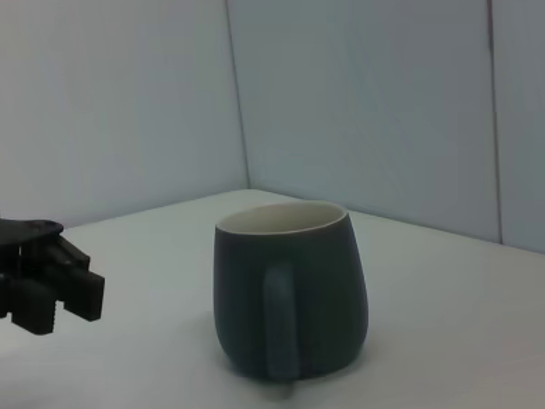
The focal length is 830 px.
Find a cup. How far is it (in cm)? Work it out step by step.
Pixel: (291, 289)
Endpoints: (214, 301), (364, 283)
Apparent size = sqrt((364 - 214)**2 + (301 - 283)**2) = 151 px
True size ~ 9.1 cm
Distance = focal length * true size / apparent size = 830 * 9.1 / 151 = 50.0 cm
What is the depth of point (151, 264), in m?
0.736
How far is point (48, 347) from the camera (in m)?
0.569
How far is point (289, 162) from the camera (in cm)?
93.6
